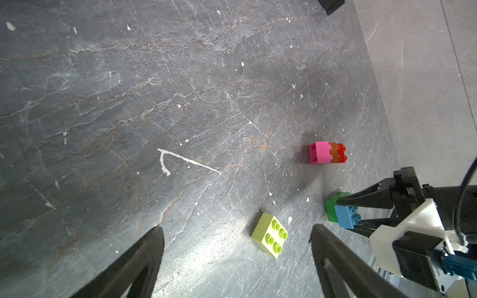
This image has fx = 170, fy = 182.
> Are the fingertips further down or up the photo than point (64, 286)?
up
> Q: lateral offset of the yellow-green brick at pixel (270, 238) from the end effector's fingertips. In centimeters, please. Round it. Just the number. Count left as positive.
-4
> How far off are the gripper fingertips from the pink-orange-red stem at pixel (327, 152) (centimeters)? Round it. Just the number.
22
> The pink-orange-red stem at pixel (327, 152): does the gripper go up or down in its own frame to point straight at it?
down
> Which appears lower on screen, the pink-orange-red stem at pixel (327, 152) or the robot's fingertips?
the robot's fingertips
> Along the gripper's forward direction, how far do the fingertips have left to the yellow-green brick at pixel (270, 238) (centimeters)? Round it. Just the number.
6
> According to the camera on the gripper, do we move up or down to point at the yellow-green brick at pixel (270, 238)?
down
